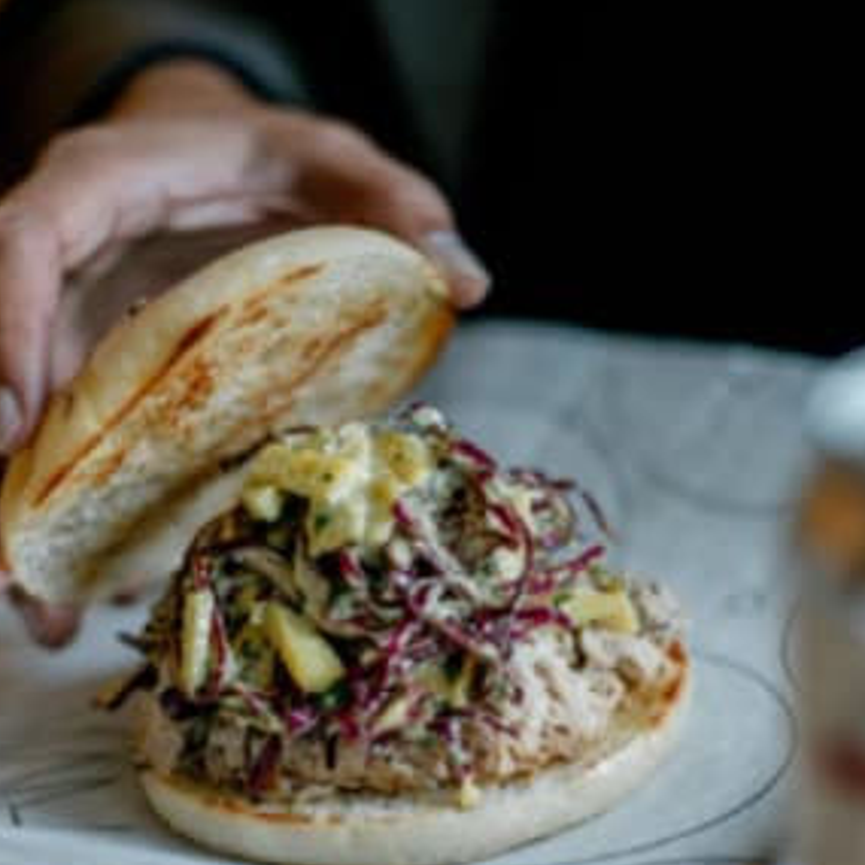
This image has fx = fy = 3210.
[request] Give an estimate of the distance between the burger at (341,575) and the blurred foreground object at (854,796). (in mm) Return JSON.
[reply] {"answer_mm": 181}
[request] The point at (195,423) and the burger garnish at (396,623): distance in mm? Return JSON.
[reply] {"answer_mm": 75}
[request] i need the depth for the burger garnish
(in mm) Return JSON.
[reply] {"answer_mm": 615}
